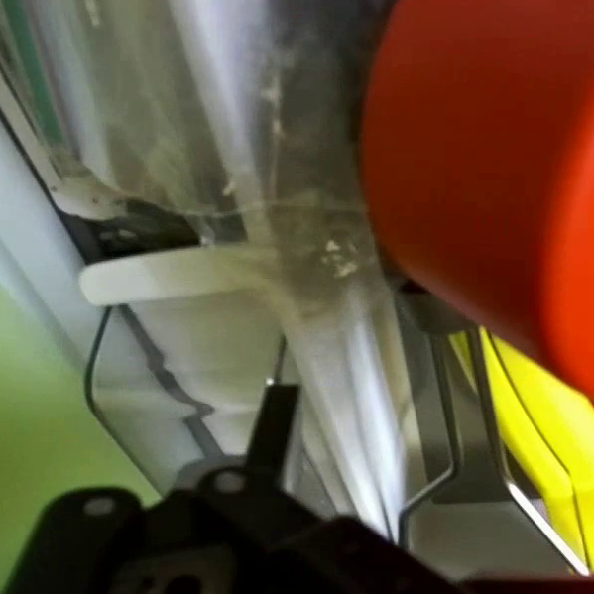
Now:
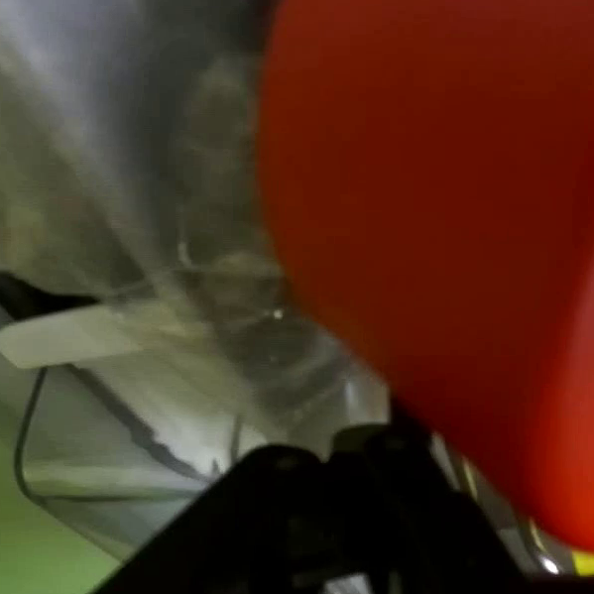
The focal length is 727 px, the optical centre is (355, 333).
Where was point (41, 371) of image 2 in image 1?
[106, 311]
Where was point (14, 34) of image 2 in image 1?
[199, 16]
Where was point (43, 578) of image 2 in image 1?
hidden
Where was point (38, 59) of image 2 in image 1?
[210, 35]
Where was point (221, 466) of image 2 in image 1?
[237, 416]
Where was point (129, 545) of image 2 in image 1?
[161, 473]
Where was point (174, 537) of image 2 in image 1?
on the gripper
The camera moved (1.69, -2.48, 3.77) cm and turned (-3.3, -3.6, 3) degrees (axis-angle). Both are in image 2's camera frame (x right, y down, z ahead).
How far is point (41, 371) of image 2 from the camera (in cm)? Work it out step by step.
In image 1: (106, 311)
Lens distortion: small
Corrected for the turn = (106, 311) rotated by (3.3, 3.6, -3) degrees = (154, 281)
Parallax in x = 154 - 41 = 113 px
Pixels from centre = 154 - 355 = -201 px
Depth = (focal length * move right - pixels from centre * move ahead) / parallax = (727 * 1.69 - (-201) * 3.77) / 113 = (1228.63 - (-757.77)) / 113 = 1986.4 / 113 = 17.6 cm
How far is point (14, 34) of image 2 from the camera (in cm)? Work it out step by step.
In image 1: (199, 16)
Lens distortion: small
Corrected for the turn = (199, 16) rotated by (3.3, 3.6, -3) degrees = (225, -23)
Parallax in x = 225 - 14 = 211 px
Pixels from centre = 225 - 355 = -130 px
Depth = (focal length * move right - pixels from centre * move ahead) / parallax = (727 * 1.69 - (-130) * 3.77) / 211 = (1228.63 - (-490.1)) / 211 = 1718.73 / 211 = 8.1 cm
